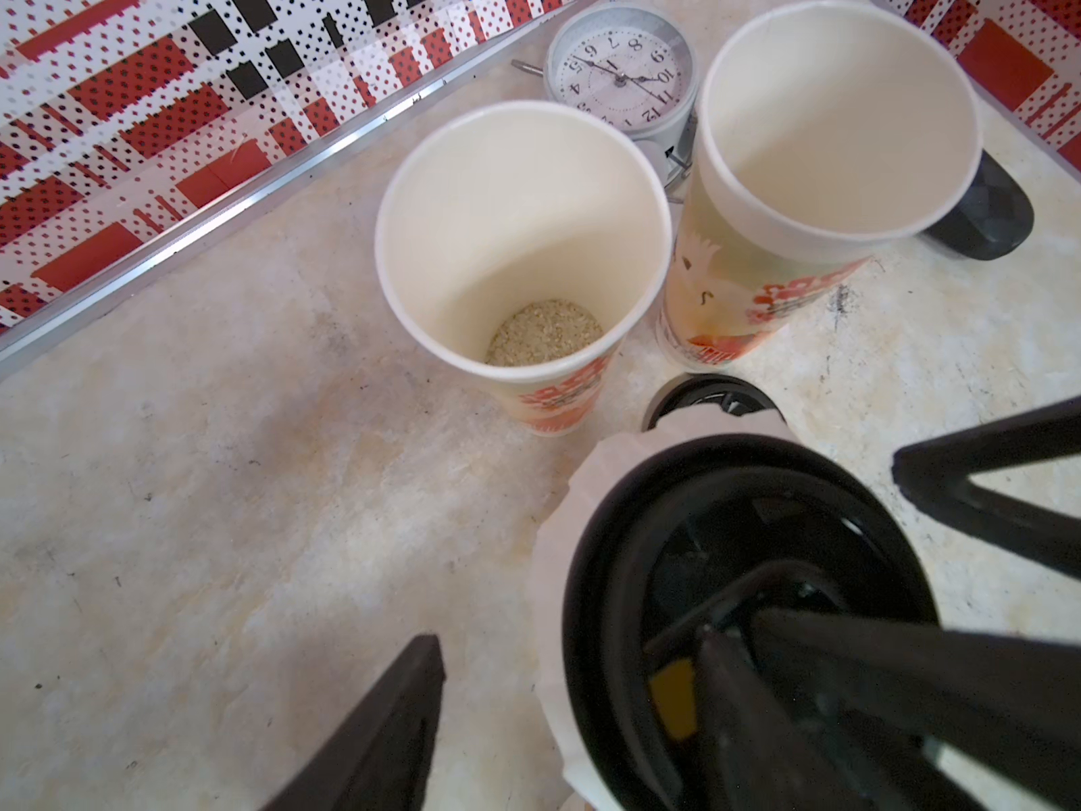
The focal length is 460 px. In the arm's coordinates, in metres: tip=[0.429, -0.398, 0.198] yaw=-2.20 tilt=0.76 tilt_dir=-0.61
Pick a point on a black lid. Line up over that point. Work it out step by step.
Black lid: pixel (609, 561)
Spot straight below the gripper: (564, 651)
Offset right in the image ≈ 0.009 m
Offset up in the image ≈ 0.018 m
Image right, in the arm's axes = (cos(yaw), sin(yaw)) = (cos(-2.20), sin(-2.20)) = (-0.589, -0.808)
Image up, in the arm's axes = (-sin(yaw), cos(yaw)) = (0.808, -0.589)
Move = offset right * image right + offset up * image up = 0.009 * (-0.589, -0.808) + 0.018 * (0.808, -0.589) = (0.009, -0.018) m
Target = tip + move = (0.429, -0.398) + (0.009, -0.018) = (0.438, -0.416) m
Length of the move = sqrt(0.009^2 + (-0.018)^2) = 0.02012 m
Lined up before moving (within 0.02 m)? 0.02012 >= 0.02, so no
